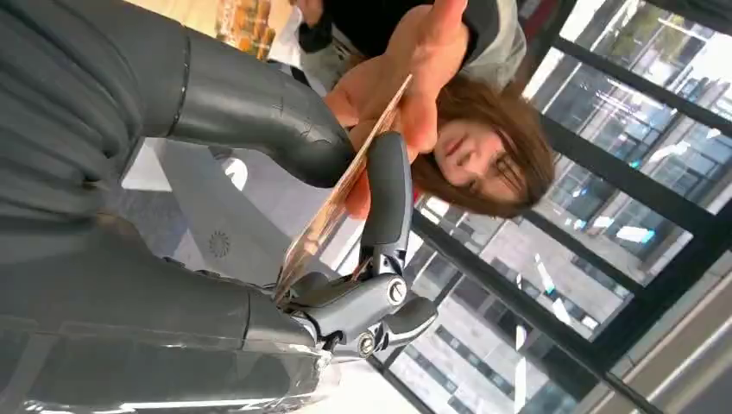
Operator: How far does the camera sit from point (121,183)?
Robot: 142.2 centimeters
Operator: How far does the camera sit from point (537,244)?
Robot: 322.1 centimeters
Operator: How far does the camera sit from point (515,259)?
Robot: 328.4 centimeters
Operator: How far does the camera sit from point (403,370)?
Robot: 378.6 centimeters
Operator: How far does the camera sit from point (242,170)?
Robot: 203.2 centimeters
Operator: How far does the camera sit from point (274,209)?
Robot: 256.7 centimeters
